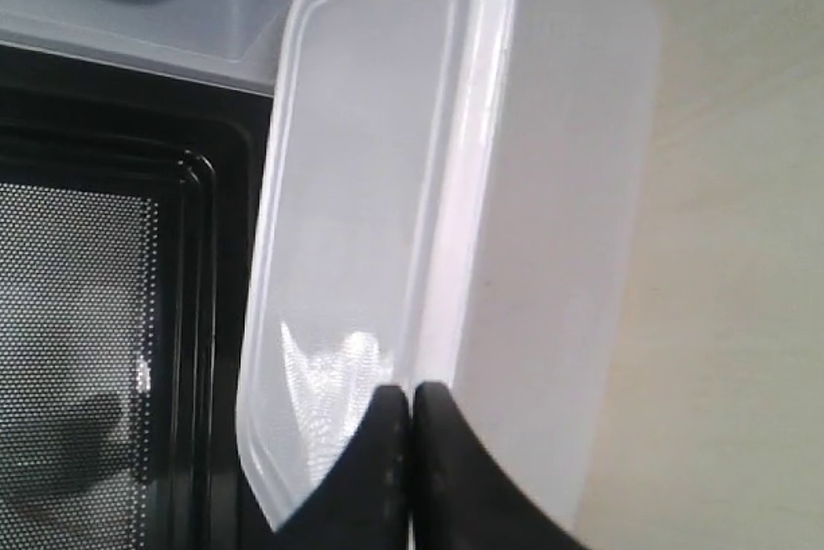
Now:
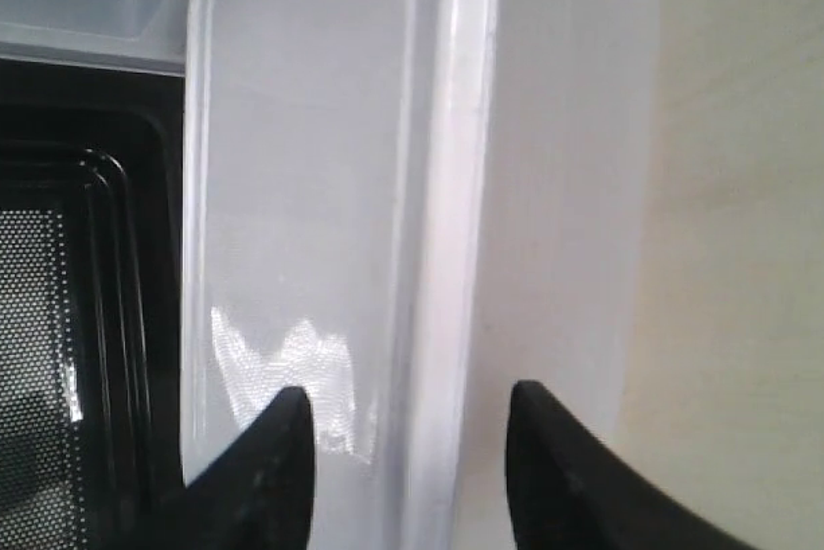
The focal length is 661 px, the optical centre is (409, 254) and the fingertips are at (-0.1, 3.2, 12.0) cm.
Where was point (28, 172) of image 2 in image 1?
[136, 165]
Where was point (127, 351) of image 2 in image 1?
[197, 343]
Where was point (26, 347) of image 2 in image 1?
[113, 334]
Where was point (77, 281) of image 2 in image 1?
[164, 273]
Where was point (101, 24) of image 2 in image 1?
[211, 47]
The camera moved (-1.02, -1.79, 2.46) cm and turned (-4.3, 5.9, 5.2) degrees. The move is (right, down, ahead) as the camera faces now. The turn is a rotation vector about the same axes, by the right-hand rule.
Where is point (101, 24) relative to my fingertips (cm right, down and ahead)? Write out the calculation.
Match in image 1: (211, 47)
Lens distortion: small
Corrected for the turn = (211, 47) rotated by (4.3, -5.9, -5.2) degrees = (106, 5)
Disparity in y = 5 - 24 = -19 px
Pixels from centre = 5 - 254 = -249 px
Depth = (focal length × move down - pixels from centre × move ahead) / disparity = (661 × (-1.79) - (-249) × 2.46) / (-19) = (-1183.19 - (-612.54)) / (-19) = -570.65 / (-19) = 30.0 cm
Right of the camera ≈ -13.8 cm
Down from the camera ≈ -10.3 cm
From the fingertips = (right, down, depth) - fingertips = (-13.8, -10.3, 30.0) - (-0.1, 3.2, 12.0) = (-13.7, -13.5, 18.0) cm
Between the fingers? no
